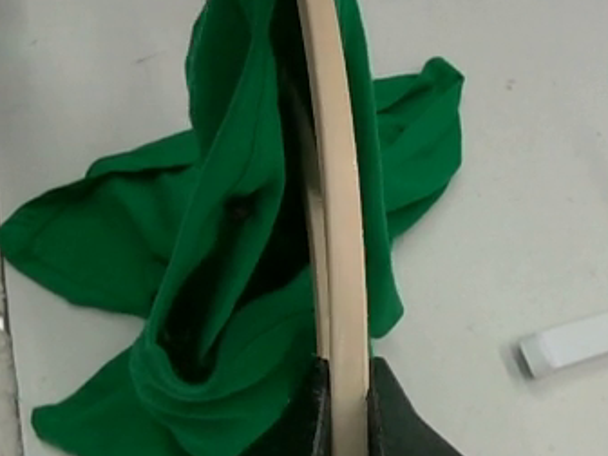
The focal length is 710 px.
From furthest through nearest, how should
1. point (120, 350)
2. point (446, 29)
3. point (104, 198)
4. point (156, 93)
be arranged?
point (446, 29) > point (156, 93) > point (104, 198) > point (120, 350)

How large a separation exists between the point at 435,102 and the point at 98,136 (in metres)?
0.280

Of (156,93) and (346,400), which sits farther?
(156,93)

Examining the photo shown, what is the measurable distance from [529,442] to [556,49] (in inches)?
17.42

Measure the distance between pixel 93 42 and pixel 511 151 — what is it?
0.369 metres

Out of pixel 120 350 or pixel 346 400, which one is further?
pixel 120 350

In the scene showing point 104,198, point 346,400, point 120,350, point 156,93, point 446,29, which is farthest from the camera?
point 446,29

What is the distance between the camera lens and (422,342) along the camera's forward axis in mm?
506

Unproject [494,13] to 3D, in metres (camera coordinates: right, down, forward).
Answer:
(0.202, -0.226, 0.752)

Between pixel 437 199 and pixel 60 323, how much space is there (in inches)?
11.74

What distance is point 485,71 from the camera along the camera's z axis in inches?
27.33

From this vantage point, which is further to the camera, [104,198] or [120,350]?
[104,198]

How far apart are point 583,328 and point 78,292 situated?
36.1 cm

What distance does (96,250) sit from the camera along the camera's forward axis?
1.583 ft

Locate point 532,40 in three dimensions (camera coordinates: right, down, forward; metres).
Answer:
(0.241, -0.196, 0.742)

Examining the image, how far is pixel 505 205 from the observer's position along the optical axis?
60.1 cm

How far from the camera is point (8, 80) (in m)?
0.556

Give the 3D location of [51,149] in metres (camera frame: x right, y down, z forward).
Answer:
(-0.180, -0.056, 0.529)

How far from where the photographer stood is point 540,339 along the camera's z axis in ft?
1.645

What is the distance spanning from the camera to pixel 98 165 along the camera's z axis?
0.509 m

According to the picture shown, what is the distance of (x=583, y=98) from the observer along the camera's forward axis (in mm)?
708

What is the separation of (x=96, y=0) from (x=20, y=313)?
299 millimetres

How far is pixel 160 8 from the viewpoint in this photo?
2.093ft
